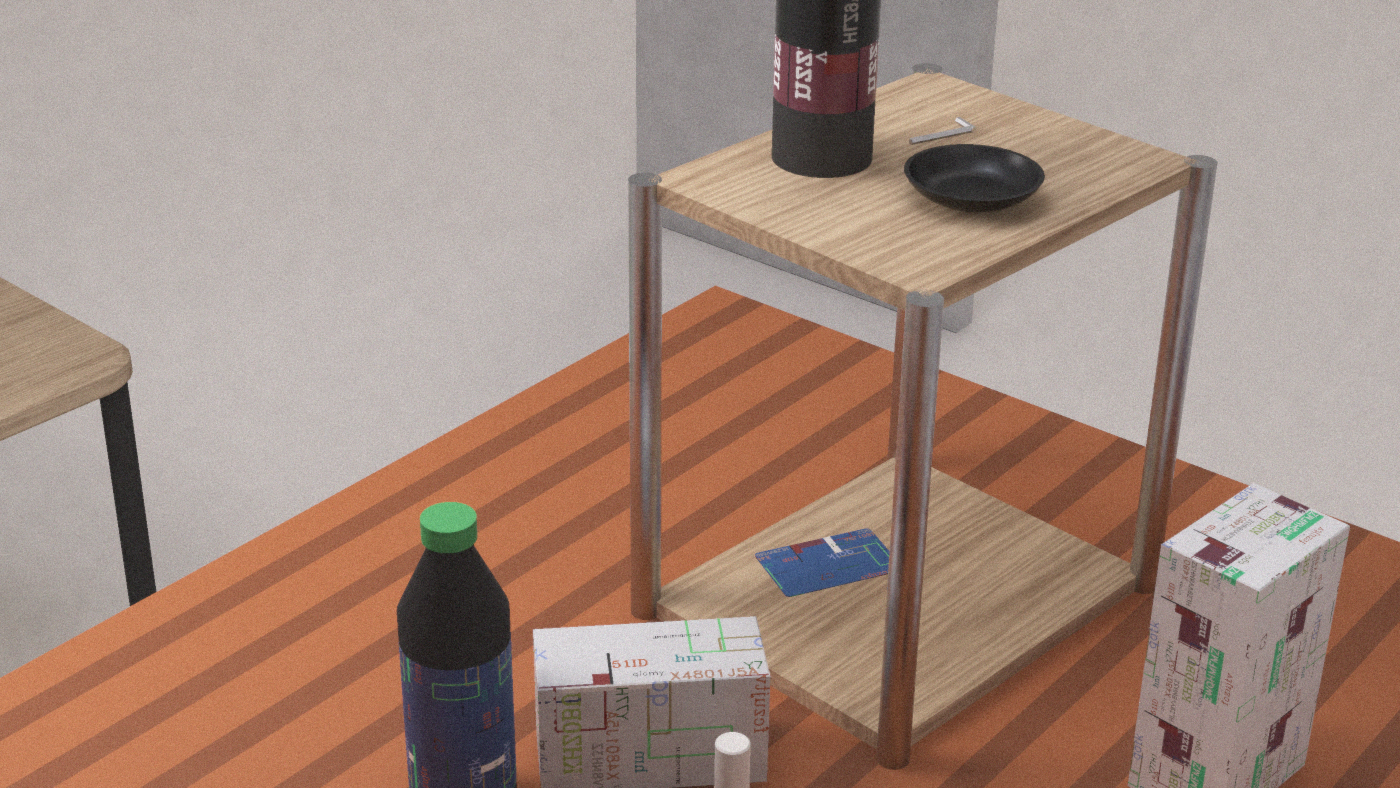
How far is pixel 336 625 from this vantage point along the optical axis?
1.387m

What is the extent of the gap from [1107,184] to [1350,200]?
2.410 meters

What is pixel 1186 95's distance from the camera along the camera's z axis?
3903 millimetres

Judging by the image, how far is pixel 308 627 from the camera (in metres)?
1.385

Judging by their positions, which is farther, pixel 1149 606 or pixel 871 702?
pixel 1149 606

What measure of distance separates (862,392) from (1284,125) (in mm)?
2357

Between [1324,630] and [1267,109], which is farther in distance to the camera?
[1267,109]

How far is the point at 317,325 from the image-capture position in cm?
309.7

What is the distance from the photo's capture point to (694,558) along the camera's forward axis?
57.42 inches

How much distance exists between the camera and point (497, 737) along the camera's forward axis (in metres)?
1.193

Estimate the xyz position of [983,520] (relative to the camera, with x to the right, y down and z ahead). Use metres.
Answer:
(0.194, 0.087, 1.481)

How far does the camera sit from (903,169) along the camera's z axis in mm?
1270

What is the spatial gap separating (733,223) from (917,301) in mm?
139

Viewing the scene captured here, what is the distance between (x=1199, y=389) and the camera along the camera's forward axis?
2962mm

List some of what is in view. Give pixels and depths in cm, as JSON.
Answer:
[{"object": "bowl", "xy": [973, 176], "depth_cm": 125.2}, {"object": "hex key", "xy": [947, 133], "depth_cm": 131.0}]

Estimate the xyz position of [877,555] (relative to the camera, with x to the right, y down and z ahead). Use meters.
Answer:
(0.118, 0.108, 1.441)

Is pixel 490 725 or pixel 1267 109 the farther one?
pixel 1267 109

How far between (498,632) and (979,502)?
45.8 centimetres
